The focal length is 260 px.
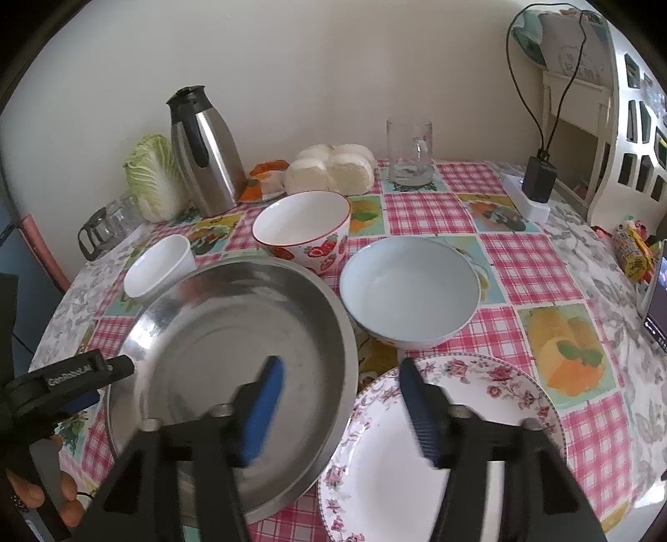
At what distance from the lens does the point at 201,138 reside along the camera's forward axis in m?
0.319

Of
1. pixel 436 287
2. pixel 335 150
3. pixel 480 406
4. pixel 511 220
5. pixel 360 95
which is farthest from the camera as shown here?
pixel 360 95

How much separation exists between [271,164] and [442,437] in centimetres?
55.8

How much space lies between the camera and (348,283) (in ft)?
0.697

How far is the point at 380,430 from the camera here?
167mm

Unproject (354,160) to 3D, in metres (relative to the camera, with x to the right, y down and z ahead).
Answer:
(0.025, -0.211, 0.366)

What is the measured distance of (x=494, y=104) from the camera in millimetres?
395

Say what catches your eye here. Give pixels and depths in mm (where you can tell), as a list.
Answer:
- red-flowered bowl [300,225]: 318 mm
- pale blue bowl [409,287]: 229 mm
- pan [234,346]: 214 mm
- glass mug [409,150]
- floral plate [417,466]: 146 mm

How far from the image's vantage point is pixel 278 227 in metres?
0.304

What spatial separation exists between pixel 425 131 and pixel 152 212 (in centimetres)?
58.4

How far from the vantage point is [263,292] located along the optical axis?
235 mm

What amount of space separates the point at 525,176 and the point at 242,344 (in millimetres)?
467

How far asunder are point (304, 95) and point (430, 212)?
1.302 feet

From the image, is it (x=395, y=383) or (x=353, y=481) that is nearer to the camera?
(x=353, y=481)

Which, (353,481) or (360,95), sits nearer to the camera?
(353,481)

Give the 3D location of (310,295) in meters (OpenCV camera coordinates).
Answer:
(-0.022, 0.002, 0.205)

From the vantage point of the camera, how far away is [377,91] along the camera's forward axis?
1.405 ft

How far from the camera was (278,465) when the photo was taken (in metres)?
0.142
